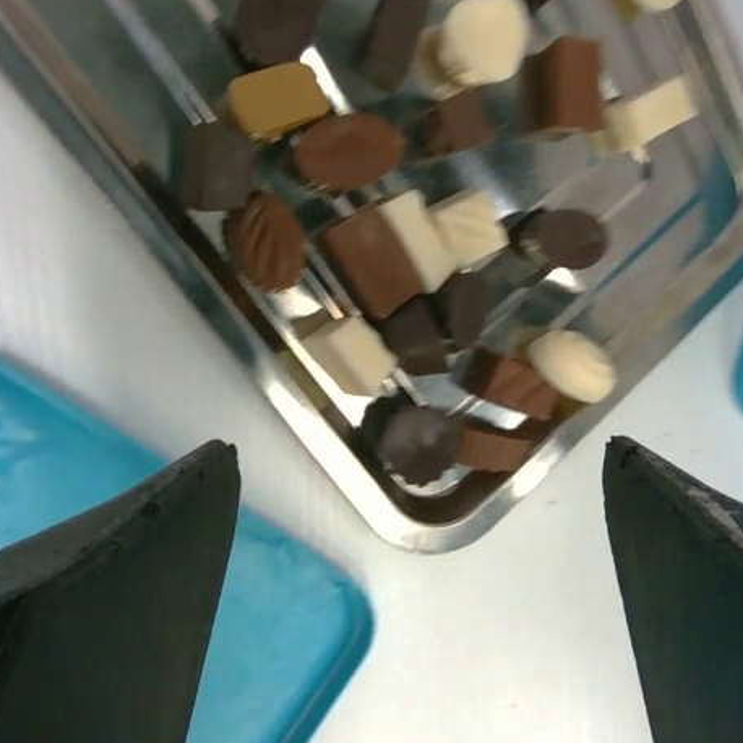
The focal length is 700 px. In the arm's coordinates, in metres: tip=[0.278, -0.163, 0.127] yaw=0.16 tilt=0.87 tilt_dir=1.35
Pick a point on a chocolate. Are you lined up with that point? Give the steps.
Chocolate: at (261, 229)
Where the gripper would land, going straight down: (298, 386)
Offset right in the image ≈ -0.013 m
Offset up in the image ≈ 0.054 m
Image right, in the arm's axes = (cos(yaw), sin(yaw)) = (cos(0.16), sin(0.16)) = (0.987, 0.159)
Image up, in the arm's axes = (-sin(yaw), cos(yaw)) = (-0.159, 0.987)
Move = offset right · image right + offset up · image up = -0.013 · (0.987, 0.159) + 0.054 · (-0.159, 0.987) = (-0.021, 0.051) m
Goal = tip + move = (0.278, -0.163) + (-0.021, 0.051) = (0.257, -0.112) m
Distance to move = √((-0.021)² + 0.051²) = 0.055 m
Lined up (within 0.02 m)? 0.055 ≥ 0.02, so no
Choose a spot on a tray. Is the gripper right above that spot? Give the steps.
Tray: at (104, 41)
Where the gripper would land, going straight down: (298, 386)
Offset right in the image ≈ -0.058 m
Offset up in the image ≈ 0.112 m
Image right, in the arm's axes = (cos(yaw), sin(yaw)) = (cos(0.16), sin(0.16)) = (0.987, 0.159)
Image up, in the arm's axes = (-sin(yaw), cos(yaw)) = (-0.159, 0.987)
Move = offset right · image right + offset up · image up = -0.058 · (0.987, 0.159) + 0.112 · (-0.159, 0.987) = (-0.075, 0.101) m
Goal = tip + move = (0.278, -0.163) + (-0.075, 0.101) = (0.203, -0.062) m
Distance to move = √((-0.075)² + 0.101²) = 0.126 m
Lined up (within 0.02 m)? 0.126 ≥ 0.02, so no
